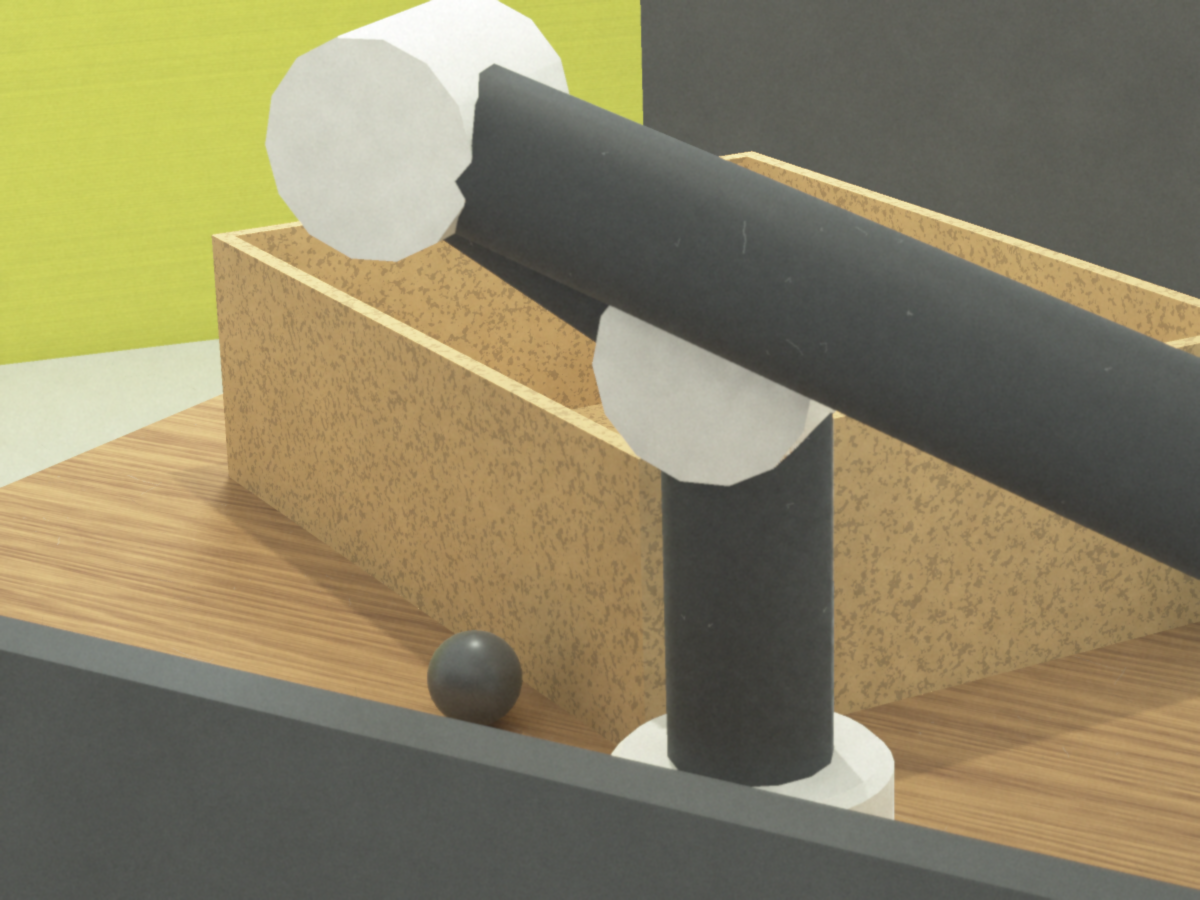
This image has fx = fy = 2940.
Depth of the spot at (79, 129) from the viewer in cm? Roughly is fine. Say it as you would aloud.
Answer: four hundred thirteen centimetres
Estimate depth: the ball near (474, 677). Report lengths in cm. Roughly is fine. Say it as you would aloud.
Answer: one hundred eleven centimetres
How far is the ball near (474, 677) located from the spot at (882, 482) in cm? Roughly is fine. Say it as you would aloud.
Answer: seventeen centimetres
